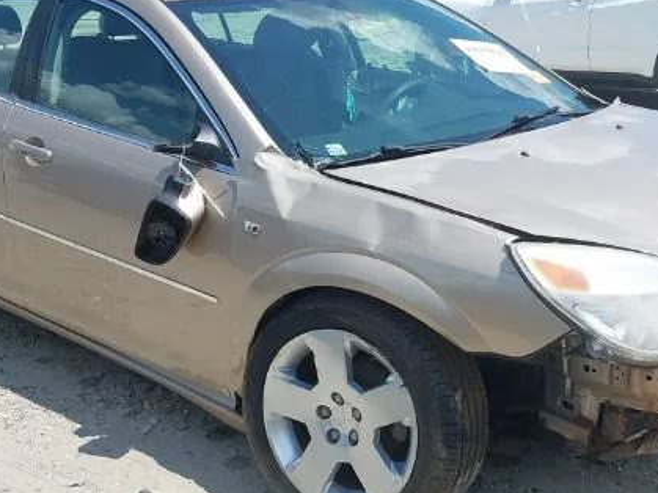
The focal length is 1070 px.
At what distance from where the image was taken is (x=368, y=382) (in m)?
3.17

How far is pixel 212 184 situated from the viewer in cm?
347

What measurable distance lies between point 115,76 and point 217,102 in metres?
0.58

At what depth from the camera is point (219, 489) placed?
11.9 ft

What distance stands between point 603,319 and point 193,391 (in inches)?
60.7

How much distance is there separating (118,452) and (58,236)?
0.81 metres

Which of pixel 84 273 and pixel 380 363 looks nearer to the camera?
pixel 380 363

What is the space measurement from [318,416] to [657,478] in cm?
122

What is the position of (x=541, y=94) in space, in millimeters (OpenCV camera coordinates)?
(843, -604, 4191)

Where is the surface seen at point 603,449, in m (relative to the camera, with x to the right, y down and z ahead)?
(0.79, 0.58, 3.01)

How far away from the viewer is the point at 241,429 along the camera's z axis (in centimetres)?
354

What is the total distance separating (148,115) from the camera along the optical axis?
373 centimetres

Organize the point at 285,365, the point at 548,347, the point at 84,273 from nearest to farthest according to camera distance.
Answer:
the point at 548,347, the point at 285,365, the point at 84,273

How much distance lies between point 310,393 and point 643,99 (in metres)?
8.82

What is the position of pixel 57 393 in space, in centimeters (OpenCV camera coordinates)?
(-108, 59, 439)

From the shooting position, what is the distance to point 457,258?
2888 mm

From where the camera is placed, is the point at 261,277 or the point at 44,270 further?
the point at 44,270

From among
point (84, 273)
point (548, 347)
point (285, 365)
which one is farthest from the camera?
point (84, 273)

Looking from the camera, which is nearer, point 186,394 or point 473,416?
point 473,416

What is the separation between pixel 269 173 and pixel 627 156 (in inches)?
47.2

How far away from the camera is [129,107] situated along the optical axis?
3799 millimetres

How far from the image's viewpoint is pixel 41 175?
13.1 ft

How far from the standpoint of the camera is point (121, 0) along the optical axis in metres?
3.92
